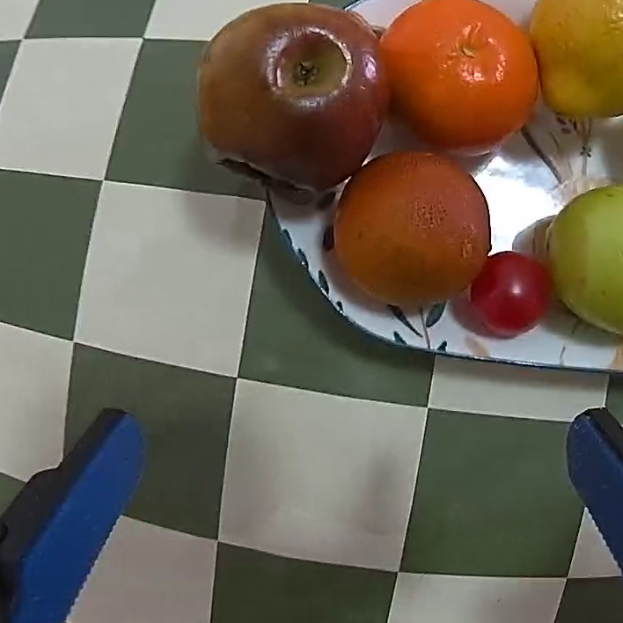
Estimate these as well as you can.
Question: depth of the brownish apple at (292, 82)
Give it in cm. Reply in plain English.
Answer: Around 15.2 centimetres.

Question: How wide is the brownish apple at (292, 82), for grasping purposes? Give it in cm. Reply in plain English.
Answer: roughly 6.0 centimetres

Question: How far does the oval patterned plate at (556, 157) lie from the point of view of this shot? Give it in cm. Reply in plain English.
Answer: Maybe 22.4 centimetres.

